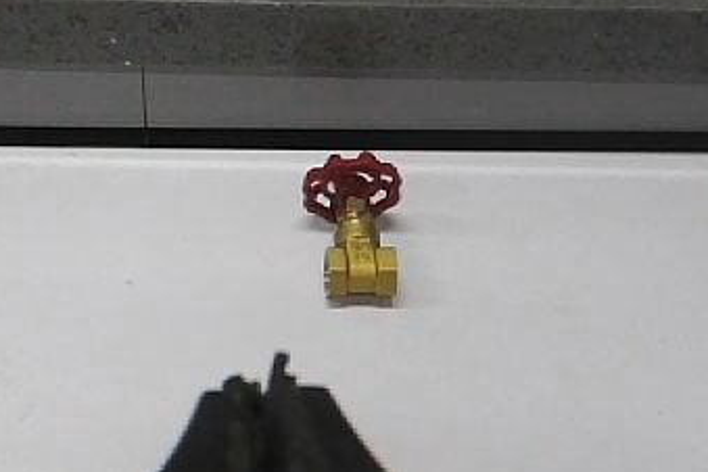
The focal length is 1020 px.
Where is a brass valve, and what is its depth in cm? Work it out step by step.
Location: (347, 193)
Opposite edges: (352, 159), (352, 295)
Size in pixels = 295 - 159 = 136 px
True size: about 7.2 cm
Distance = focal length * true size / size in pixels = 1020 * 7.2 / 136 = 54.0 cm
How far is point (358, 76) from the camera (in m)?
0.568
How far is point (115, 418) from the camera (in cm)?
44.3
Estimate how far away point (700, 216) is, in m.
0.560
